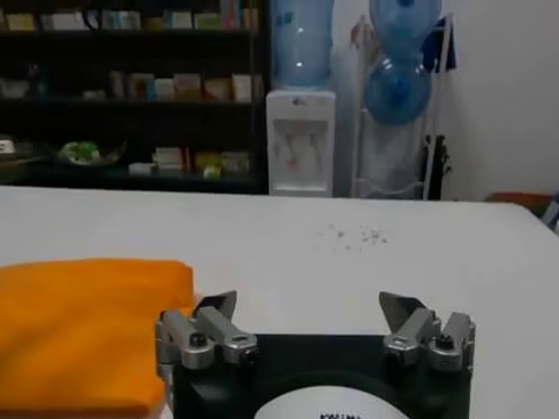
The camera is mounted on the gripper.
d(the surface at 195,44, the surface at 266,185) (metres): 0.80
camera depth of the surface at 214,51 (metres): 1.94
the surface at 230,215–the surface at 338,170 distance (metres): 1.41
